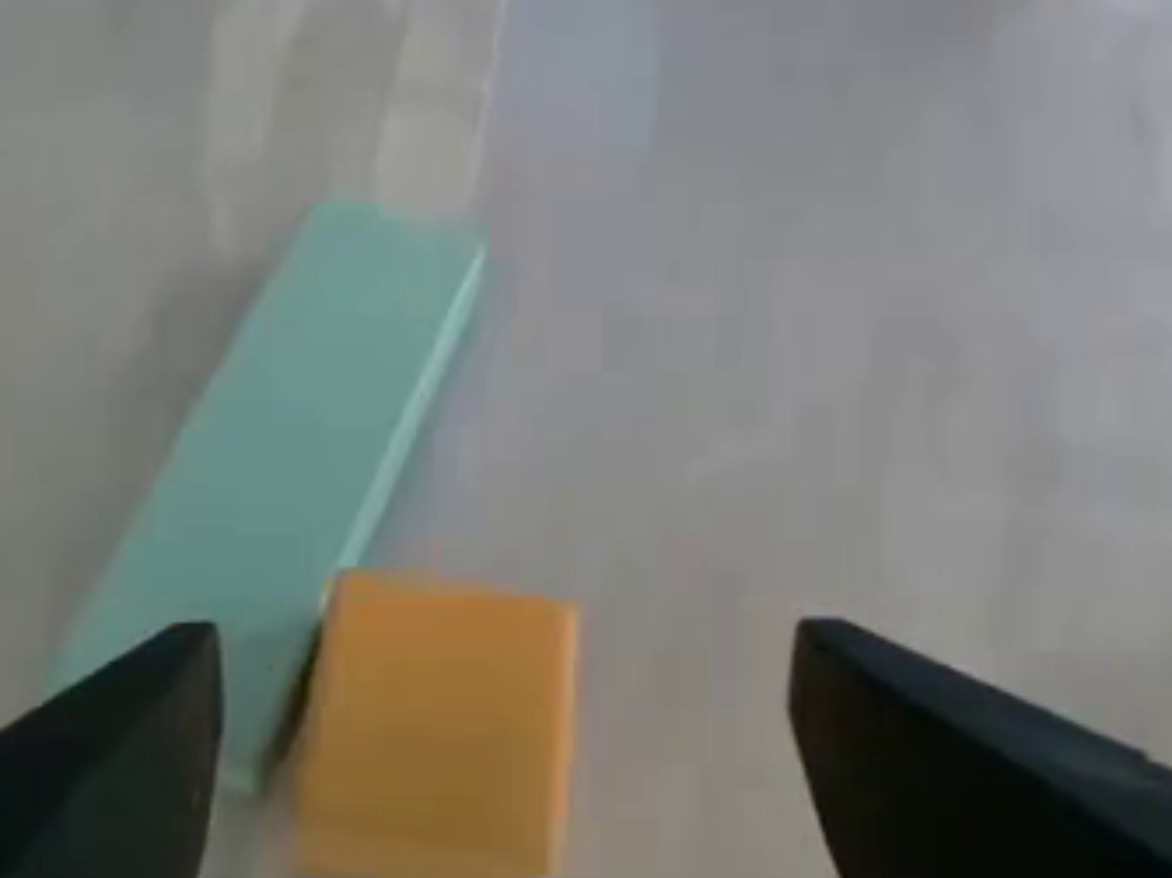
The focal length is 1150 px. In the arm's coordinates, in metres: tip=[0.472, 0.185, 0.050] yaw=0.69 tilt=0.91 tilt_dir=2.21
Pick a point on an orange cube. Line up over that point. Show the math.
Orange cube: pixel (435, 729)
Where the gripper would land: (513, 741)
Gap right in the image ≈ -0.009 m
Gap up in the image ≈ 0.001 m
Image right, in the arm's axes = (cos(yaw), sin(yaw)) = (cos(0.69), sin(0.69)) = (0.771, 0.637)
Image up, in the arm's axes = (-sin(yaw), cos(yaw)) = (-0.637, 0.771)
Move = gap right × image right + gap up × image up = -0.009 × (0.771, 0.637) + 0.001 × (-0.637, 0.771) = (-0.008, -0.005) m
Goal = tip + move = (0.472, 0.185) + (-0.008, -0.005) = (0.464, 0.180) m
Distance to move = √((-0.008)² + (-0.005)²) = 0.009 m
Lined up already (within 0.02 m)? 0.009 < 0.02, so yes
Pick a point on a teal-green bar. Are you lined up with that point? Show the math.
Teal-green bar: pixel (285, 470)
Where the gripper would land: (513, 741)
Gap right in the image ≈ -0.028 m
Gap up in the image ≈ 0.040 m
Image right, in the arm's axes = (cos(yaw), sin(yaw)) = (cos(0.69), sin(0.69)) = (0.771, 0.637)
Image up, in the arm's axes = (-sin(yaw), cos(yaw)) = (-0.637, 0.771)
Move = gap right × image right + gap up × image up = -0.028 × (0.771, 0.637) + 0.040 × (-0.637, 0.771) = (-0.047, 0.013) m
Goal = tip + move = (0.472, 0.185) + (-0.047, 0.013) = (0.425, 0.198) m
Distance to move = √((-0.047)² + 0.013²) = 0.049 m
Lined up (within 0.02 m)? 0.049 ≥ 0.02, so no
